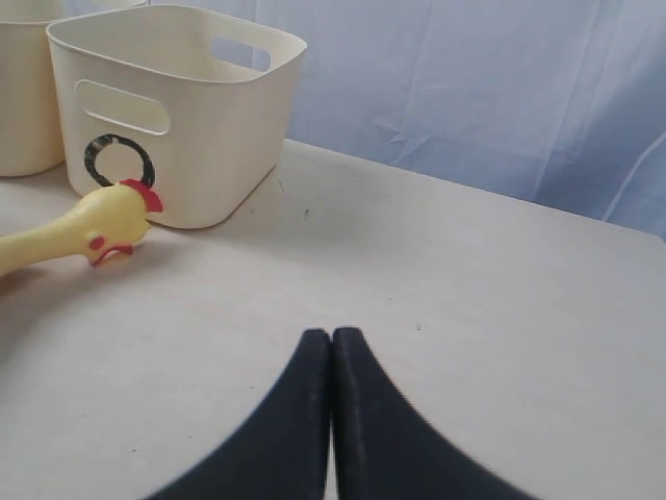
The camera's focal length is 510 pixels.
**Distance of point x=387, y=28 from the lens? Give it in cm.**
Approx. 71.0 cm

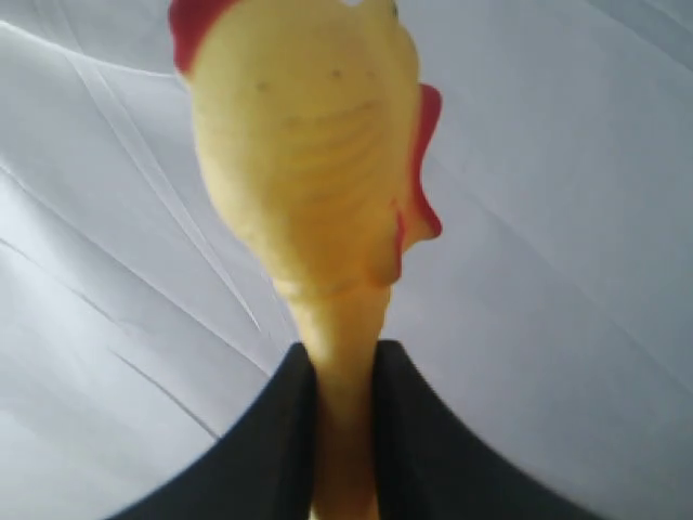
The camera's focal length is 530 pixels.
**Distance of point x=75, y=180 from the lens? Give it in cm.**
Approx. 50.7 cm

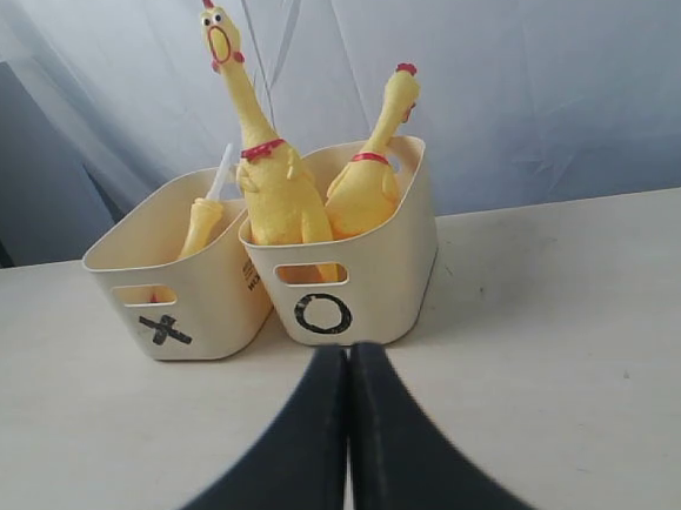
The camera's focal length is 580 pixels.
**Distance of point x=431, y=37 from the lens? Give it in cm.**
Approx. 79.0 cm

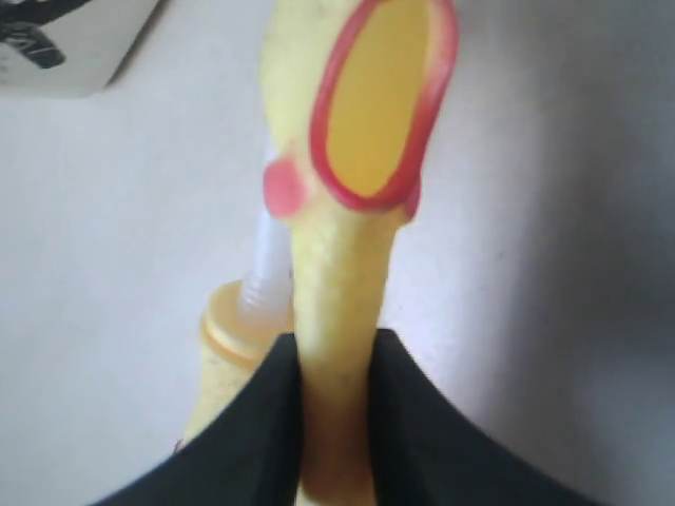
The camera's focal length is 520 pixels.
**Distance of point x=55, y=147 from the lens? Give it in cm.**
Approx. 31.9 cm

